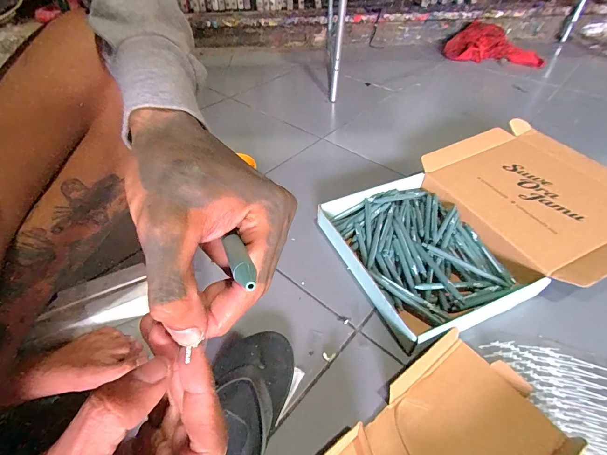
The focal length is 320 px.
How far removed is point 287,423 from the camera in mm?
414

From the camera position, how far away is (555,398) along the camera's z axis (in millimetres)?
422

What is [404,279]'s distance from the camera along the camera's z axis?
1.767 ft

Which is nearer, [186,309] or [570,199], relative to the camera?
[186,309]

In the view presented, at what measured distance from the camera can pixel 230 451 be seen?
0.376m

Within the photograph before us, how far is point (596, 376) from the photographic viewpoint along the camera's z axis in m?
0.438

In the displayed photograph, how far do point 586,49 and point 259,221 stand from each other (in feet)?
5.557

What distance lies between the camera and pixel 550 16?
1.249 metres

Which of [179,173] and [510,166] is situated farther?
[510,166]

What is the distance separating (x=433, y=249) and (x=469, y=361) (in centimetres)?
18.3

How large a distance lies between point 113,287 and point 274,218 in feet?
1.472

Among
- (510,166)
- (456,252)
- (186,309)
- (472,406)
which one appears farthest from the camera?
(510,166)

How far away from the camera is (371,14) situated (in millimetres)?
1290

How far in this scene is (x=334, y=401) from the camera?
42.6 centimetres

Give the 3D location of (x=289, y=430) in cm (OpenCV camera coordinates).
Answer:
(-1.8, 25.7, 40.9)

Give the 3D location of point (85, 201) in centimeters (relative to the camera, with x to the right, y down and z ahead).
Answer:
(-21.0, -2.5, 31.2)

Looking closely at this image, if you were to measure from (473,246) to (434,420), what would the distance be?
0.300 meters

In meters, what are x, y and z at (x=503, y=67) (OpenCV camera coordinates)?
(0.690, -0.552, 1.119)

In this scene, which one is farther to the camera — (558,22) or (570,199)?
(558,22)

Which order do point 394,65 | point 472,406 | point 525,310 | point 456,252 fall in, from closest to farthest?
point 472,406
point 525,310
point 456,252
point 394,65

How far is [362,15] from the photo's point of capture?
130.2 cm

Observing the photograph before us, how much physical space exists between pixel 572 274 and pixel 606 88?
92.4 centimetres

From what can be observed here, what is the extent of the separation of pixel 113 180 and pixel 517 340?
1.869ft
